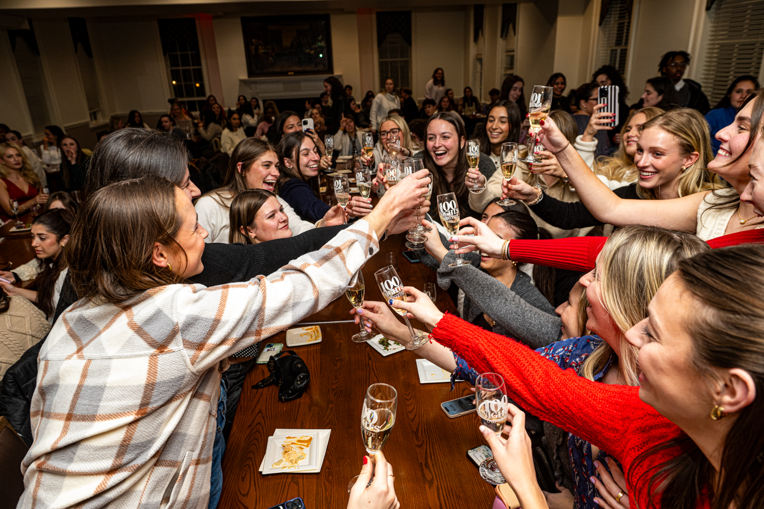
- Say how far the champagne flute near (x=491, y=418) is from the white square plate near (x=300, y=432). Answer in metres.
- Roughly 0.48 m
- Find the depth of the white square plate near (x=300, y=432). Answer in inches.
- Roughly 49 in
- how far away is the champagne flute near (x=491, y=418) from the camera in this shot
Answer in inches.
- Roughly 38 in
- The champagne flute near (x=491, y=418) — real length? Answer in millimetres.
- Roughly 196 mm
